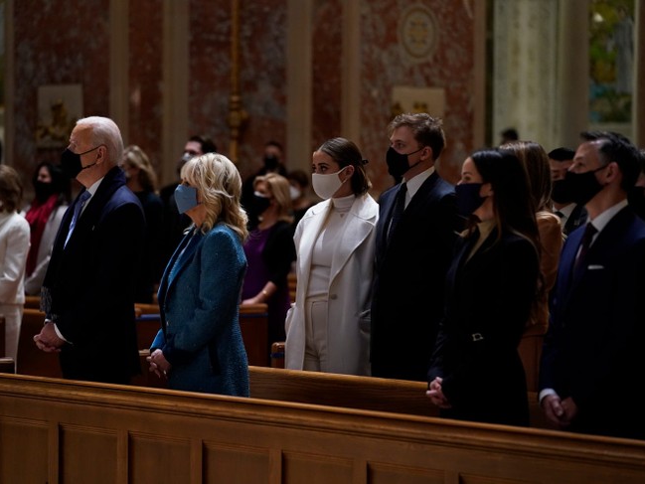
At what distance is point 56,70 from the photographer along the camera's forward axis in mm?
26817

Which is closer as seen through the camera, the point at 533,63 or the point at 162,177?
the point at 162,177

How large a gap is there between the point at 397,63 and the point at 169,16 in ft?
8.72

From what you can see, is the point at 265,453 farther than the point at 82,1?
No

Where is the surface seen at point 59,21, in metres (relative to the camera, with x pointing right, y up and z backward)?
(-2.86, 2.40, -26.75)

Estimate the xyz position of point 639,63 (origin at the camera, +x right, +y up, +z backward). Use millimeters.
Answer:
(2046, 1154, -15906)

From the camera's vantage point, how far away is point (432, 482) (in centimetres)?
802

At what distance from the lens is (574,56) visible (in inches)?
1078

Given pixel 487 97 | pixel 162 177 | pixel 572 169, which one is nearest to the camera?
pixel 572 169

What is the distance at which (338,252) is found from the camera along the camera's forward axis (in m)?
11.5

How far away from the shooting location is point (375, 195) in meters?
25.8

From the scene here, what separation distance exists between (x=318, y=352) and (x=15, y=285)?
3759 mm

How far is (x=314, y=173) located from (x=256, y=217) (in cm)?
612

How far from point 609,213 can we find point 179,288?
237cm

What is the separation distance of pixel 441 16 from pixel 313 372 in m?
16.8

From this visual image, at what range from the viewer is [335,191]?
11610mm

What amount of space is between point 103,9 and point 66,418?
16742mm

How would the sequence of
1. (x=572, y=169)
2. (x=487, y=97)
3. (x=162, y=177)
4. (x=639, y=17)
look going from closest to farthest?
(x=572, y=169), (x=639, y=17), (x=162, y=177), (x=487, y=97)

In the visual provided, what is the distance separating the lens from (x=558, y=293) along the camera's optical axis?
8699 millimetres

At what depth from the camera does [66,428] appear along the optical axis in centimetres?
983

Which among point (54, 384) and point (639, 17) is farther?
point (639, 17)

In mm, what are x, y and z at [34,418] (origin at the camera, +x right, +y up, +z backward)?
(-1175, -721, -10042)

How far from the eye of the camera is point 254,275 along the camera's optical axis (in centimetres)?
1697
